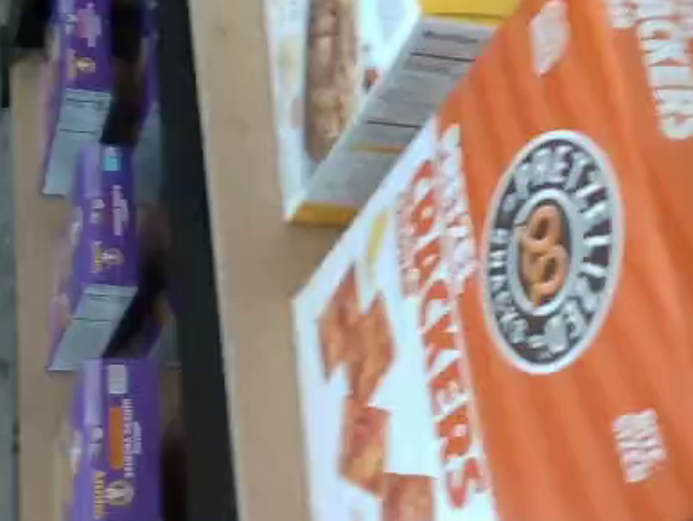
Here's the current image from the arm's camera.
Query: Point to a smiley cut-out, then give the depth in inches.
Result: Not in frame
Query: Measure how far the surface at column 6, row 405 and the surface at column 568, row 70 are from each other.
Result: Approx. 37.8 inches
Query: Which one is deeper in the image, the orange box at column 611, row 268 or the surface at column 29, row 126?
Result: The surface at column 29, row 126
